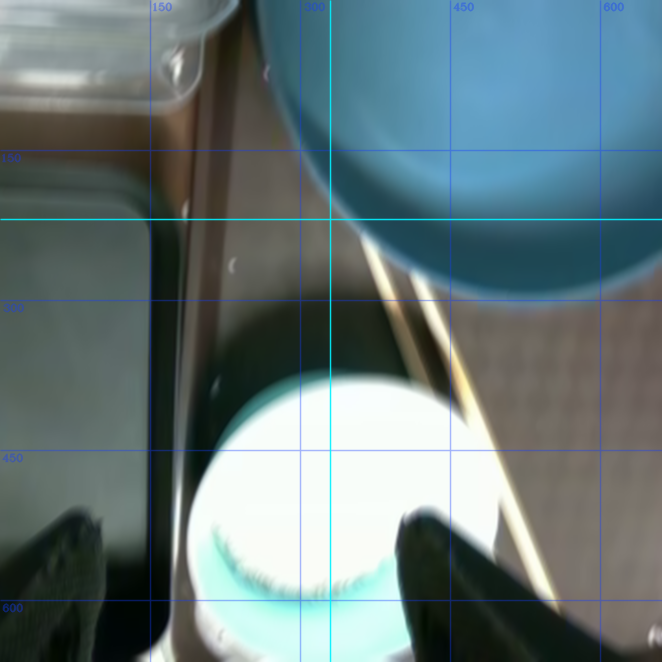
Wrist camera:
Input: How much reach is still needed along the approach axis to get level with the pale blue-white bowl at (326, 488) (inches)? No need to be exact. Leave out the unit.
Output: 5
